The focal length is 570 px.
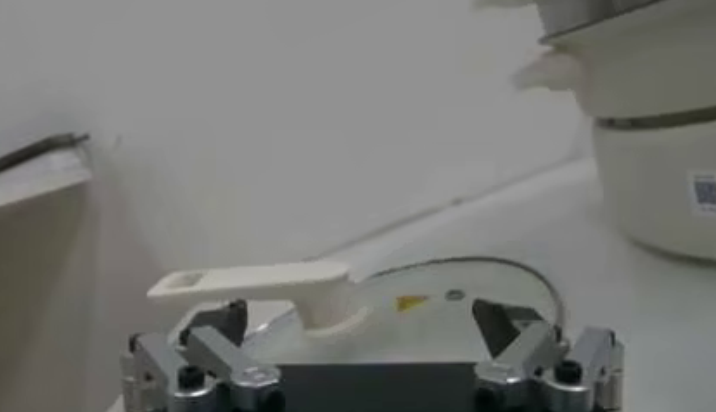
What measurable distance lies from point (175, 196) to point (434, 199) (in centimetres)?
32.1

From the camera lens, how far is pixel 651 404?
0.251m

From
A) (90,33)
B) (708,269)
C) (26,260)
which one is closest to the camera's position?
(708,269)

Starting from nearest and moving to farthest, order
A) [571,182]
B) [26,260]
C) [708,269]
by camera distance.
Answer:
1. [708,269]
2. [571,182]
3. [26,260]

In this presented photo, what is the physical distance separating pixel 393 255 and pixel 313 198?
149 mm

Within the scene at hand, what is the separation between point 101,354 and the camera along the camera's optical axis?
2.464ft

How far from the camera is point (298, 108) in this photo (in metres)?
0.677

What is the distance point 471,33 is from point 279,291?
1.355 feet

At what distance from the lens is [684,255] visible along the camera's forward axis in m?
0.357

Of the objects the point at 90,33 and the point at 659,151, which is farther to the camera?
the point at 90,33

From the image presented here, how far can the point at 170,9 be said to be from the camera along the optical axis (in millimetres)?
657

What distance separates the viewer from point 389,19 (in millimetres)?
654

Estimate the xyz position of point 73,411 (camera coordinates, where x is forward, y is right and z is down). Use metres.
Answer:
(0.770, -0.390, 0.280)

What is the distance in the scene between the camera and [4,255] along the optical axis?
72.5 cm

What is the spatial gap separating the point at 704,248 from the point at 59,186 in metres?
0.604

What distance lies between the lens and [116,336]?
29.34 inches

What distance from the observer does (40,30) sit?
66.7 centimetres

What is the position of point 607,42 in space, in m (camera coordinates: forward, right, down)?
(0.312, 0.135, -0.089)

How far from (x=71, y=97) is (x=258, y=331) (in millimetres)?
394

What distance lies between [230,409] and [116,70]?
0.620 meters

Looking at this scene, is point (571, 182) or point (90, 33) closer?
point (571, 182)

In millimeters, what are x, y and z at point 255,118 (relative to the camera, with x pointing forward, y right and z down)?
(681, -125, -106)

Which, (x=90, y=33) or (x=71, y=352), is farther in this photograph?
(x=71, y=352)
